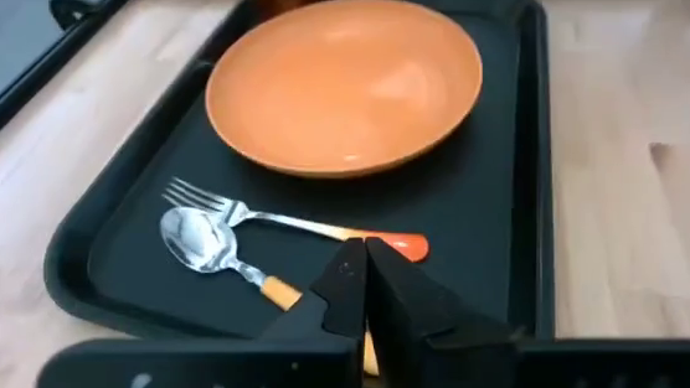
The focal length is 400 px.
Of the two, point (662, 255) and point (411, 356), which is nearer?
point (411, 356)

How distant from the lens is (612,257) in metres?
0.278

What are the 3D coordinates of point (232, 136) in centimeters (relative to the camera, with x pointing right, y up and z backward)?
(-9.6, 4.9, -33.9)

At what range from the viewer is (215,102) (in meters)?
0.361

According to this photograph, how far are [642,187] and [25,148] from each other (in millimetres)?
574

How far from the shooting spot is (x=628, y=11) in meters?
0.447

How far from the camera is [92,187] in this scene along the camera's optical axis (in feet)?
1.068

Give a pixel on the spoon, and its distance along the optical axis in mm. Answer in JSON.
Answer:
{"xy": [206, 241], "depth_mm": 307}

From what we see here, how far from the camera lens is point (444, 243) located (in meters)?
0.294

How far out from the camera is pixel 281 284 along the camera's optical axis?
28.2cm

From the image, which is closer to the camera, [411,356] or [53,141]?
[411,356]

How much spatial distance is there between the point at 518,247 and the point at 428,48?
0.216m

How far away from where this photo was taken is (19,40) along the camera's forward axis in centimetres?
251.8

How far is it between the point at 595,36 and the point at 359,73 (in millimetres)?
251

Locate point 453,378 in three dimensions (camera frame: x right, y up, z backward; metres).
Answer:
(0.013, -0.023, -0.050)

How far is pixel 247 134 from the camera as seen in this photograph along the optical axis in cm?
35.5

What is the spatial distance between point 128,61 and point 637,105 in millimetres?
555

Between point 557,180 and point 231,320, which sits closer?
point 231,320
